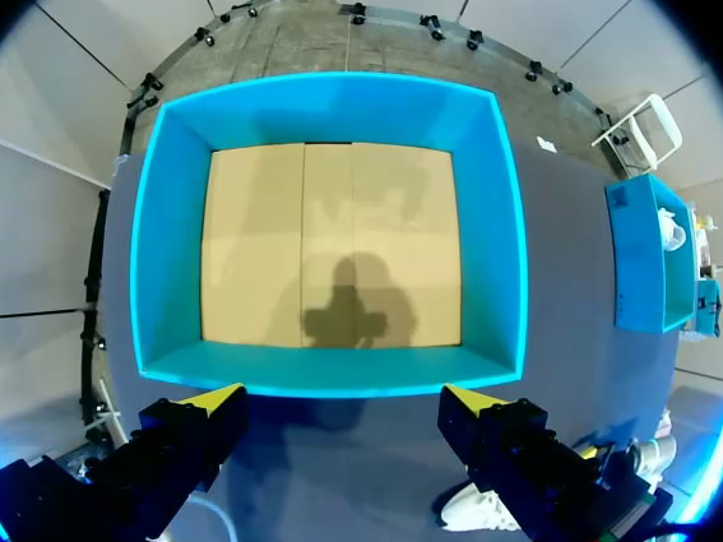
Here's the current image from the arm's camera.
point [416, 151] z-depth (cm) = 35.5
depth of point [301, 504] (cm) = 31.5
estimated depth of point [350, 134] (cm) = 32.9
point [434, 125] depth (cm) = 29.7
point [129, 381] z-depth (cm) = 30.6
